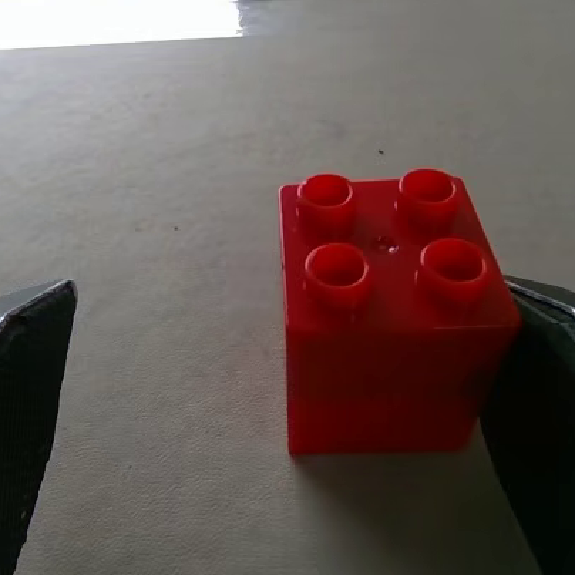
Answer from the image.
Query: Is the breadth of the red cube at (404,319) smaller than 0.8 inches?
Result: No
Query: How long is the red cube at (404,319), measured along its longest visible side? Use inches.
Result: 1.8 inches
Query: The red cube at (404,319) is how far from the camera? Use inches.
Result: 2.9 inches
